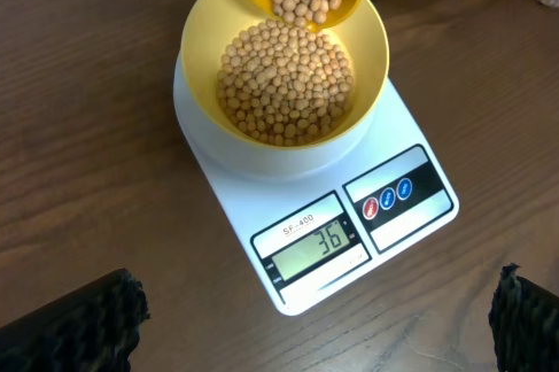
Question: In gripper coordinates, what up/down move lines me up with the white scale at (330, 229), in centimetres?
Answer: down: 8.1

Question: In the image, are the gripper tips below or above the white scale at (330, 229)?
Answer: below

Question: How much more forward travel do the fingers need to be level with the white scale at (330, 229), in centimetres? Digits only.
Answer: 14.2

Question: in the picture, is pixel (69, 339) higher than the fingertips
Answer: no

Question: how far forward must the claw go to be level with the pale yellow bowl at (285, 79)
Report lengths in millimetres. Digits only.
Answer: 177

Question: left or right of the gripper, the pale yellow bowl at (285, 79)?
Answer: left

